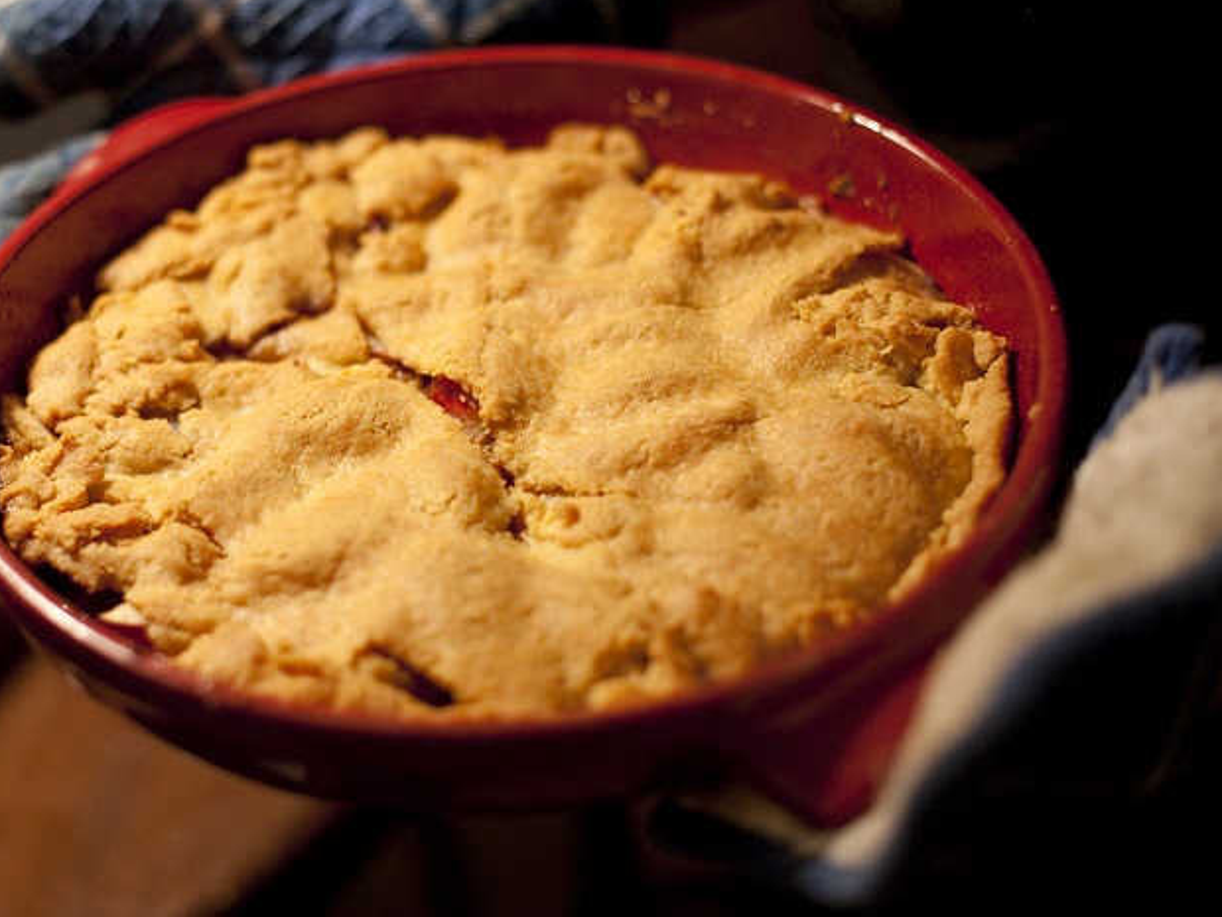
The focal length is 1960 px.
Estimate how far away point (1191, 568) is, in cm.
36.0
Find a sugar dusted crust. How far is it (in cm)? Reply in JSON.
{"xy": [501, 424], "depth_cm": 47.6}
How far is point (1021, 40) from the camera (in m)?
0.483
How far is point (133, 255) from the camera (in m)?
0.542
